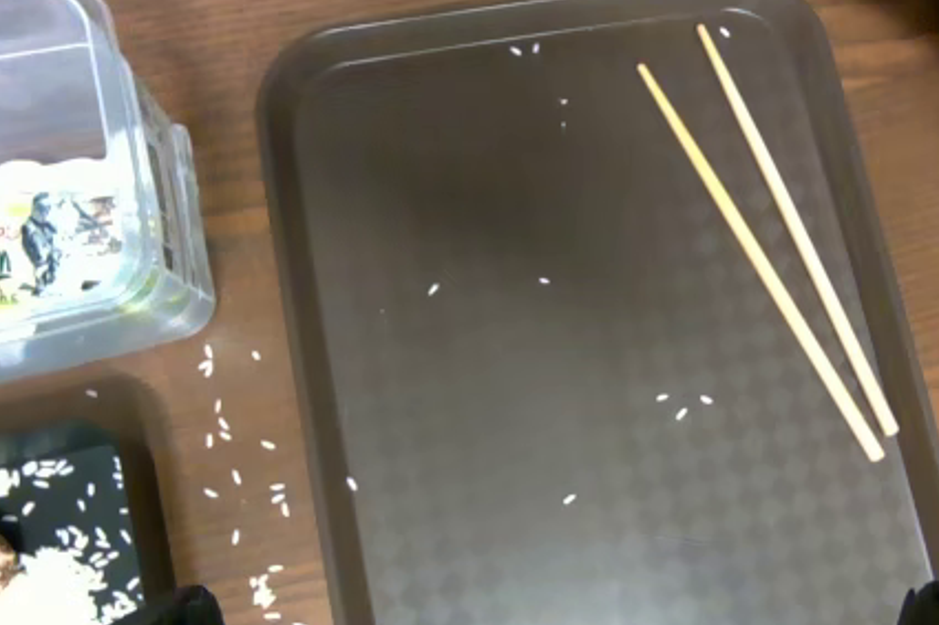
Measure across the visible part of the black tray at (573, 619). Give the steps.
Actual size ≈ 30.8 cm
Edges: (311, 440), (911, 347)
Apparent size = √((911 - 311)² + (440 - 347)²) = 607 px
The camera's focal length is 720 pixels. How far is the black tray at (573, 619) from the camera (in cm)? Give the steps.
Depth = focal length · actual size / apparent size = 720 · 30.8 / 607 = 36.5 cm
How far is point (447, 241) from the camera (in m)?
0.364
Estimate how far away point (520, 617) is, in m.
0.340
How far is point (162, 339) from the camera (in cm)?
34.0
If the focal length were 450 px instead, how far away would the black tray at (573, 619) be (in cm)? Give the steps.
Depth = focal length · actual size / apparent size = 450 · 30.8 / 607 = 22.8 cm
